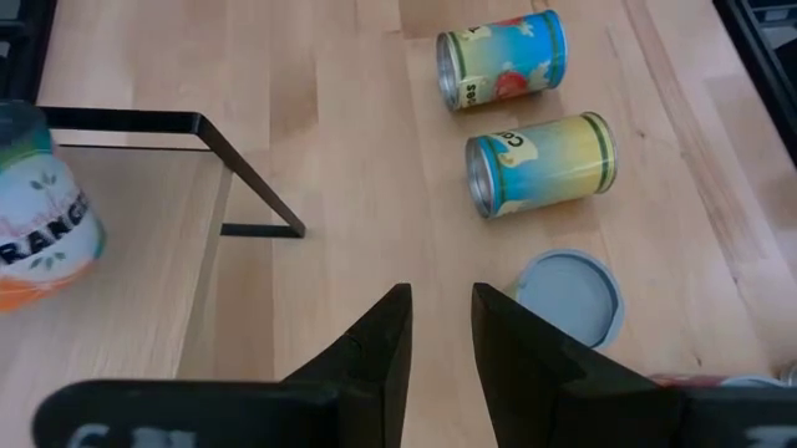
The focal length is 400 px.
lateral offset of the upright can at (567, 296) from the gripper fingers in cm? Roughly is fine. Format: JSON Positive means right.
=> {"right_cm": 9}
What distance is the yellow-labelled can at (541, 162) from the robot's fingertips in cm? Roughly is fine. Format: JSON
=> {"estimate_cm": 22}
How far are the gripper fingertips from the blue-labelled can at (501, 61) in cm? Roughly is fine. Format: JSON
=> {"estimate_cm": 29}
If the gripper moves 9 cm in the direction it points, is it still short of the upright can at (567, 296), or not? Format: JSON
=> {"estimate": true}
